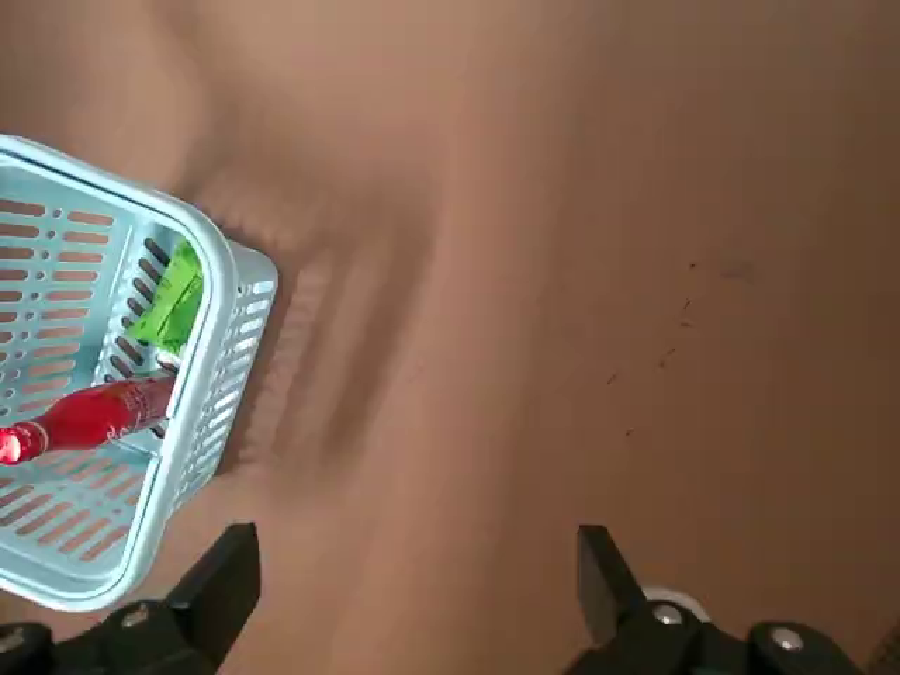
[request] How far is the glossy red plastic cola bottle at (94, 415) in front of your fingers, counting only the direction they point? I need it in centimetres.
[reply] Approx. 28.6 centimetres
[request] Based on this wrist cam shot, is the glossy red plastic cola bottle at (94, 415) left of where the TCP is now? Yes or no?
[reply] Yes
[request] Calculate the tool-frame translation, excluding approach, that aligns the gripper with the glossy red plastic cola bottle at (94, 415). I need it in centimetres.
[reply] 28.7 centimetres left / 4.1 centimetres down
